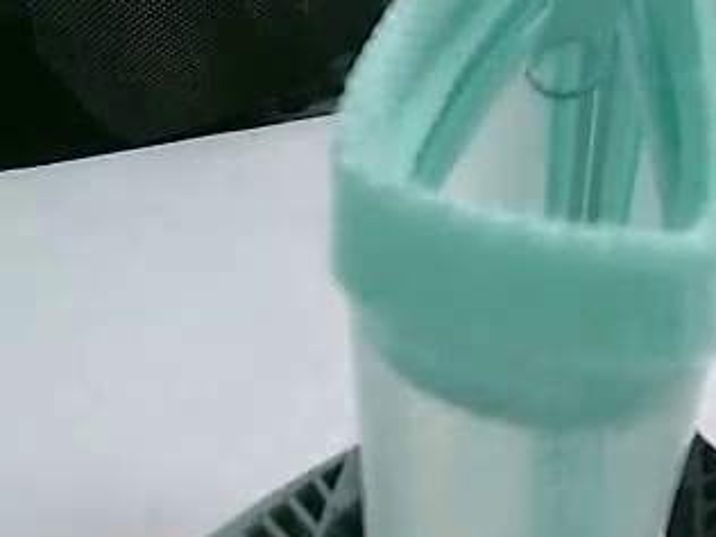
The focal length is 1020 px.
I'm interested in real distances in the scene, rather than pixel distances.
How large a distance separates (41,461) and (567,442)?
0.934 ft

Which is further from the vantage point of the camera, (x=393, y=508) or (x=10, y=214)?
(x=10, y=214)

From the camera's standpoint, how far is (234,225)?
1.456ft

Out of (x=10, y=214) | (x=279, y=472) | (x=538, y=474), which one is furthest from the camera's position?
(x=10, y=214)

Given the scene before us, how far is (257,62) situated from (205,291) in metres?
0.290

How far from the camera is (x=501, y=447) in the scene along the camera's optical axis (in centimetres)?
9.3

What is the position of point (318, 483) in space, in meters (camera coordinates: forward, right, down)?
(0.125, -0.005, 0.026)

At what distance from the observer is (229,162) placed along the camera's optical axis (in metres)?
0.486

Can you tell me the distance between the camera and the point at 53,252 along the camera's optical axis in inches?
17.32

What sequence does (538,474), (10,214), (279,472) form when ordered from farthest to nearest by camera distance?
1. (10,214)
2. (279,472)
3. (538,474)

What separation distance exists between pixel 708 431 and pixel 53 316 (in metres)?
0.247

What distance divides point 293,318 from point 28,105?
14.59 inches

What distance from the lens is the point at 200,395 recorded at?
362 mm

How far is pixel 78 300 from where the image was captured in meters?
0.412

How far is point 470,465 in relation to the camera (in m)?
0.096

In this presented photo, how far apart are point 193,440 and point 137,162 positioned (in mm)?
189

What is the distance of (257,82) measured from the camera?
674 millimetres

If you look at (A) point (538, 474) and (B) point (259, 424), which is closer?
(A) point (538, 474)

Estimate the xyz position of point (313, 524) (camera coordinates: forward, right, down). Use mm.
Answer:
(114, -5, 28)

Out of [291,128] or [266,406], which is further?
[291,128]

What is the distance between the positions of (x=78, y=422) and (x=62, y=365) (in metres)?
0.032

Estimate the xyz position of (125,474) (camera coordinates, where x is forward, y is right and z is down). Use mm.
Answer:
(337, -75, 67)

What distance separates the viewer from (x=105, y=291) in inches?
16.36
